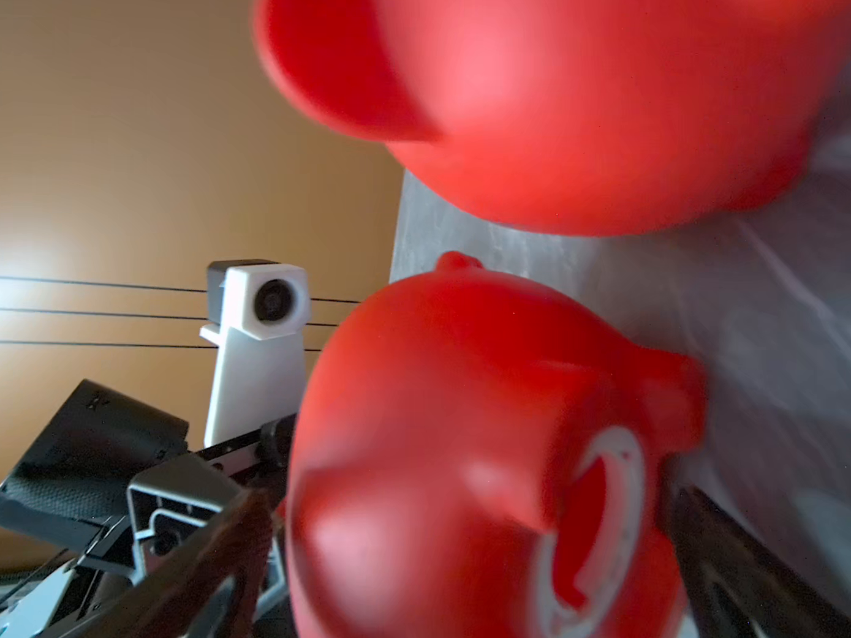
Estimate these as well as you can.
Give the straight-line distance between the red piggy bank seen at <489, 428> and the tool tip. 4 centimetres.
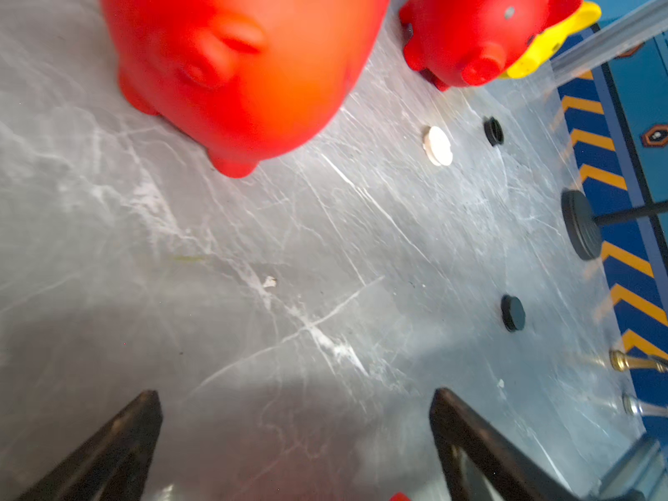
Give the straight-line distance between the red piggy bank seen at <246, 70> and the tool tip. 10 centimetres.
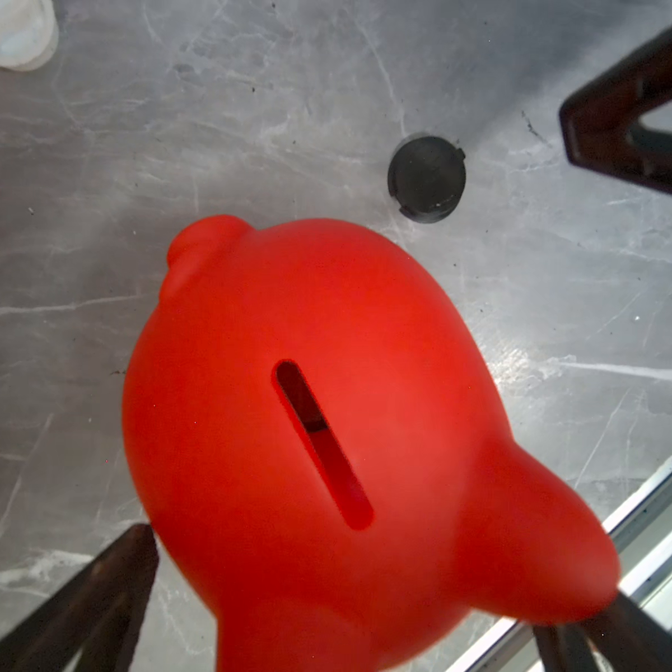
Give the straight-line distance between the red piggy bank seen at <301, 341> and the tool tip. 5 centimetres.
